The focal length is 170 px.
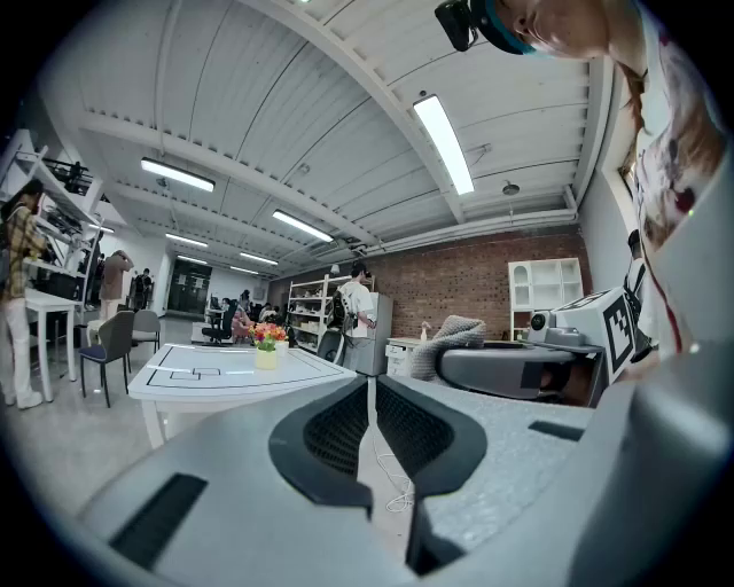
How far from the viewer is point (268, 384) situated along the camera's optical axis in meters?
0.505

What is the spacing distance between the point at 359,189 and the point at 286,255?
3902mm

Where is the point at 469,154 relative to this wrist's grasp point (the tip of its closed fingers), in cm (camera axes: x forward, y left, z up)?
(141.9, -115.8, 163.7)

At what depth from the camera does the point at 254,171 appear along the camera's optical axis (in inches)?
75.69

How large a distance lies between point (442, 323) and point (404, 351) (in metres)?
0.841

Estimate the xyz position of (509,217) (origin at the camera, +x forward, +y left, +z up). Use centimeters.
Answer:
(200.4, -205.1, 107.0)

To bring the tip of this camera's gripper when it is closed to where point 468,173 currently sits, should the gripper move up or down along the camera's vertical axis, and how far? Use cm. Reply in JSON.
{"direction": "up", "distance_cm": 127.4}

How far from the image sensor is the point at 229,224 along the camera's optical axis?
326.2 cm

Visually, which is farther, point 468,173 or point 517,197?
point 517,197

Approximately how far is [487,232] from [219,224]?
5.504 metres

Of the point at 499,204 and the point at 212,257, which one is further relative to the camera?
the point at 212,257

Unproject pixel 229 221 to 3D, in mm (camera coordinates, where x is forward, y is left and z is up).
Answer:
(3218, 3214, 1590)

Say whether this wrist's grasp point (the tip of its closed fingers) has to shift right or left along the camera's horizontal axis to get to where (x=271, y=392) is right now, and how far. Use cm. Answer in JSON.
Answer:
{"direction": "left", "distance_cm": 31.5}

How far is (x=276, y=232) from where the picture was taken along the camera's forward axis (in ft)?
13.118

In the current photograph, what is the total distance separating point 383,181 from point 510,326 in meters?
2.827

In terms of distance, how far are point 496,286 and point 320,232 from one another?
318.4cm

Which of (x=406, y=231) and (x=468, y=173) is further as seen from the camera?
(x=406, y=231)

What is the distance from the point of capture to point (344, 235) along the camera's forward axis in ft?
13.151

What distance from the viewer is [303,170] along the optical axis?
6.582ft

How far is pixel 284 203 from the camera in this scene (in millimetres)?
2829

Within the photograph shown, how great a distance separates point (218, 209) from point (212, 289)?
327.0cm

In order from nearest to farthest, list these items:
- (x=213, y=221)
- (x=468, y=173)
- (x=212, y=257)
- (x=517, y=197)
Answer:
(x=468, y=173) < (x=517, y=197) < (x=213, y=221) < (x=212, y=257)

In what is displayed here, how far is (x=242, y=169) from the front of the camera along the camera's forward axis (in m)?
1.798

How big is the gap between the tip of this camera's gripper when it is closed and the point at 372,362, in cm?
315.5

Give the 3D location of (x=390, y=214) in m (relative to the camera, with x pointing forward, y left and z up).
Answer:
(3.043, -0.398, 1.401)

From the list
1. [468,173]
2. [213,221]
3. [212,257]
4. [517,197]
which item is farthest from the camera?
[212,257]

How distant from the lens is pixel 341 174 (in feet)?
7.083
